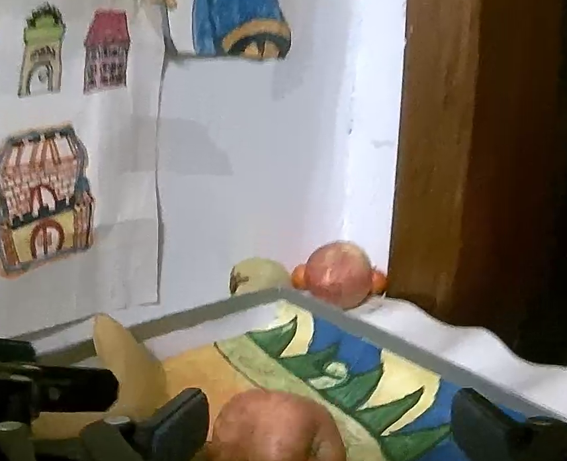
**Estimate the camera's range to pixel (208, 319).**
Relative to the camera, pixel (208, 319) sits at a depth of 39.7 cm.

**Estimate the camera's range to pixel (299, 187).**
Relative to the camera, pixel (299, 187) sits at a depth of 49.7 cm.

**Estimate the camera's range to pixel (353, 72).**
Relative to the camera, pixel (353, 72) sits at a depth of 49.9 cm.

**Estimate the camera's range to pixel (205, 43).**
Relative to the camera, pixel (205, 43) sits at a depth of 39.2 cm.

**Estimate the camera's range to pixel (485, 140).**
Relative to the camera, pixel (485, 140) sits at a depth of 43.4 cm.

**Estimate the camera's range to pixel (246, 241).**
Relative to the camera, pixel (246, 241) sits at a depth of 47.1 cm.

